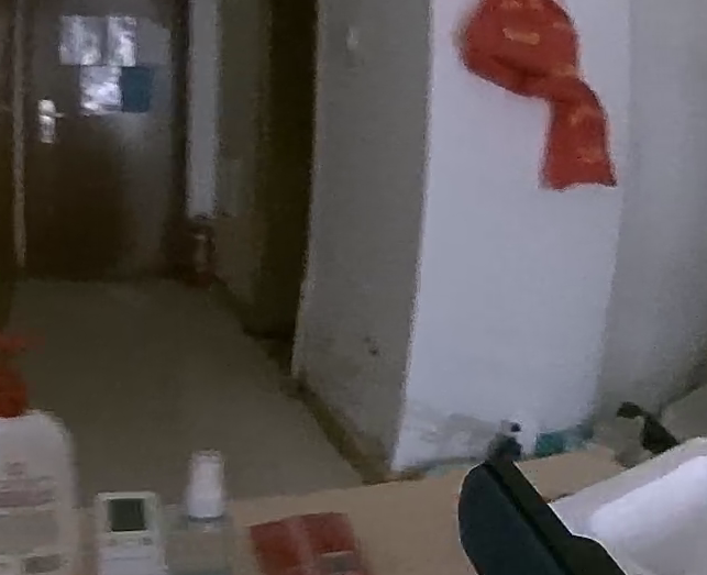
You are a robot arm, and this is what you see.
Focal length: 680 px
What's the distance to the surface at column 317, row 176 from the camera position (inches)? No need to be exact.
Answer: About 92 in from the camera.
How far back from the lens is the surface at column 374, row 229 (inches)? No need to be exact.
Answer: Approximately 76 in.
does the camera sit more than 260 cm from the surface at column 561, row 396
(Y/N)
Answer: N
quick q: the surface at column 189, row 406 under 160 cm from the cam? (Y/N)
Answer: N
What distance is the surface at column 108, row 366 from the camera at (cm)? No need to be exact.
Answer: Close to 262 cm.
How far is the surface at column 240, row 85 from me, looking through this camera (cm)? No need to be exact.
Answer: Roughly 331 cm from the viewpoint.
